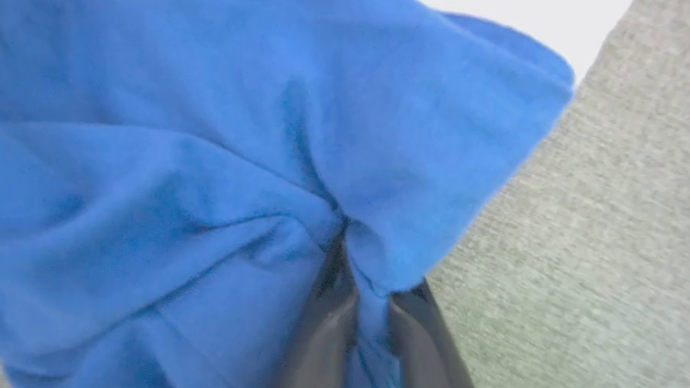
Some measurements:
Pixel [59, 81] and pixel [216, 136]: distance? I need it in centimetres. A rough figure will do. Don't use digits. five centimetres
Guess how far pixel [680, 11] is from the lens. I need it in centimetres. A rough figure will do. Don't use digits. ten centimetres
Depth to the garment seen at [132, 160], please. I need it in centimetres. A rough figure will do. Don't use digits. nine centimetres
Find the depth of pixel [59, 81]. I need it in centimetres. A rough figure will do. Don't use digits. eleven centimetres
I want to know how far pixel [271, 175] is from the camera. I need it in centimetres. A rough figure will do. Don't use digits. nine centimetres
